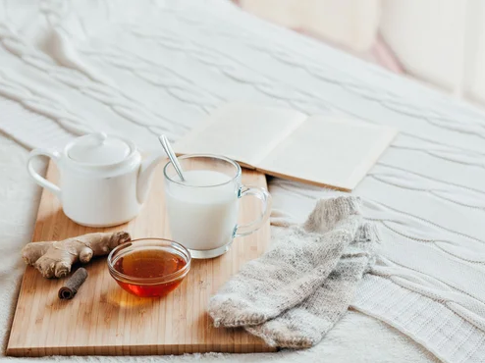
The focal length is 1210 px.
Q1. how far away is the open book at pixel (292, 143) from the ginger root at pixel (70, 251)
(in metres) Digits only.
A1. 0.45

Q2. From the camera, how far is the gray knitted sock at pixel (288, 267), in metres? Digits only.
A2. 1.33

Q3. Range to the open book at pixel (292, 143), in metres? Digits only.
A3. 1.67

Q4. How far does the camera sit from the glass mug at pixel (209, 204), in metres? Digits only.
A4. 1.35

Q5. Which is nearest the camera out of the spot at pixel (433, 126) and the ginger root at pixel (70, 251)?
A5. ginger root at pixel (70, 251)

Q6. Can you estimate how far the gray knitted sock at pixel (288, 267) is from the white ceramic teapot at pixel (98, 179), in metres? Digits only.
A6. 0.25

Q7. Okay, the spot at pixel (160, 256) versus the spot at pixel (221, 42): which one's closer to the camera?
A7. spot at pixel (160, 256)

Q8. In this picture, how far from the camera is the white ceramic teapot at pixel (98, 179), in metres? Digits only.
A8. 1.40

